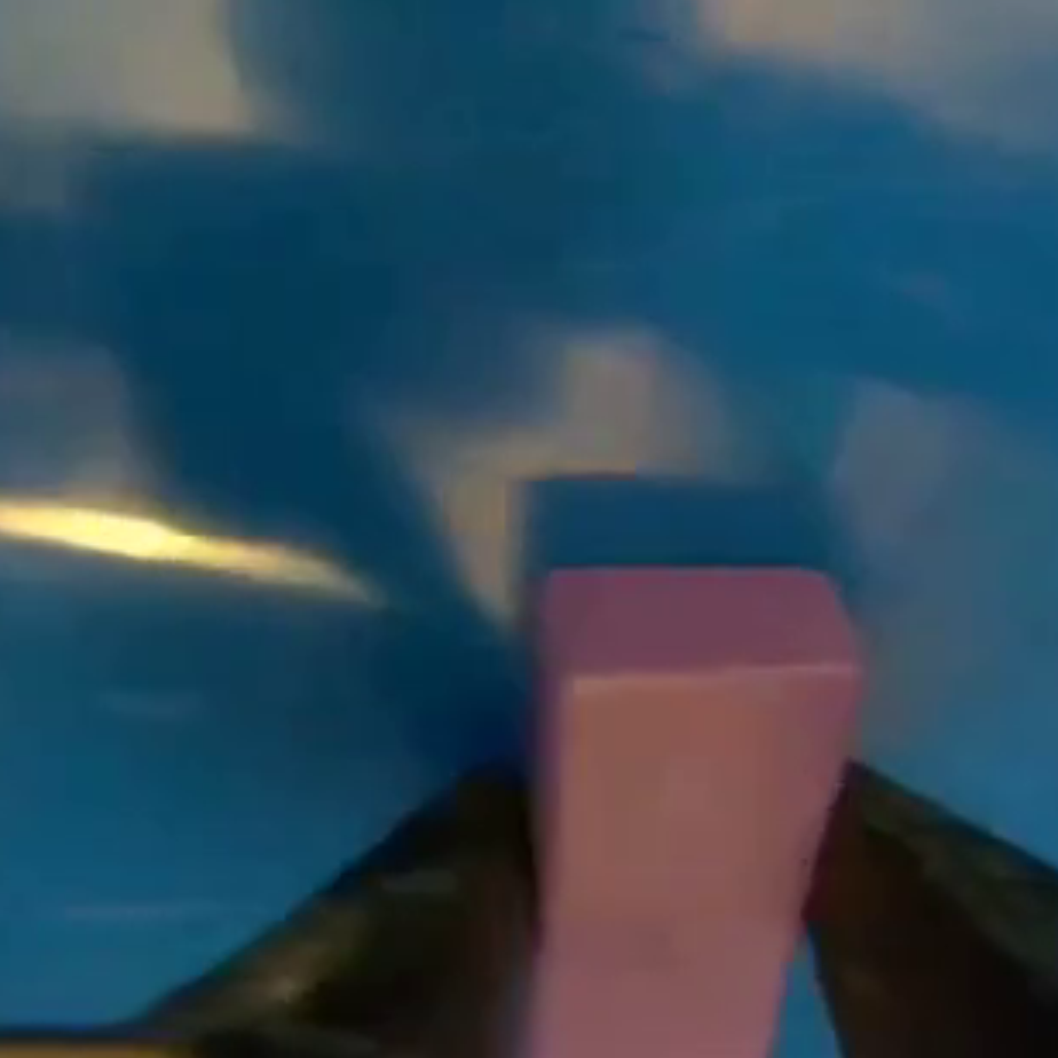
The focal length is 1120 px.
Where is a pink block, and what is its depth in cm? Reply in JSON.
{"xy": [692, 657], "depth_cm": 8.7}
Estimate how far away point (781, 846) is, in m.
0.097
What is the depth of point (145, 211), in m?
0.076
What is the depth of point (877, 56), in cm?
7.5
